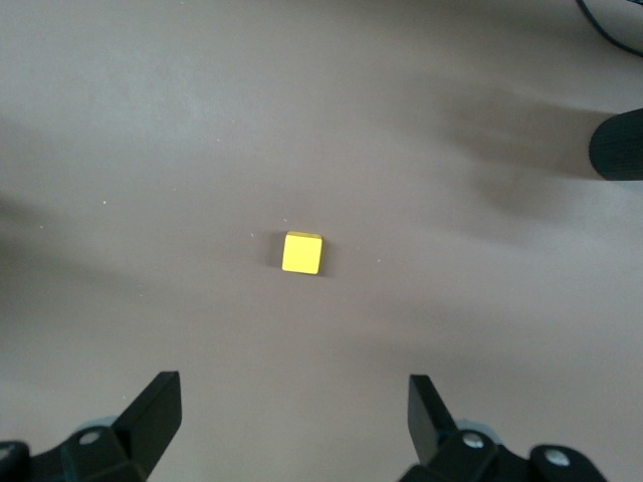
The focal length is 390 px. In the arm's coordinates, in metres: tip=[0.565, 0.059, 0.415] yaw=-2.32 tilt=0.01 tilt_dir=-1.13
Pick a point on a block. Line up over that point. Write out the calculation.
Block: pixel (302, 254)
Spot straight below the gripper: (312, 256)
Offset right in the picture ≈ -0.013 m
Offset up in the picture ≈ 0.004 m
Picture right, in the arm's axes = (cos(yaw), sin(yaw)) = (cos(-2.32), sin(-2.32)) = (-0.681, -0.732)
Picture up, in the arm's axes = (-sin(yaw), cos(yaw)) = (0.732, -0.681)
Move = offset right * picture right + offset up * picture up = -0.013 * (-0.681, -0.732) + 0.004 * (0.732, -0.681) = (0.012, 0.007) m
Goal = tip + move = (0.565, 0.059) + (0.012, 0.007) = (0.577, 0.066) m
Length of the move = sqrt(0.012^2 + 0.007^2) = 0.014 m
Lined up before the move (within 0.02 m)? 0.014 < 0.02, so yes
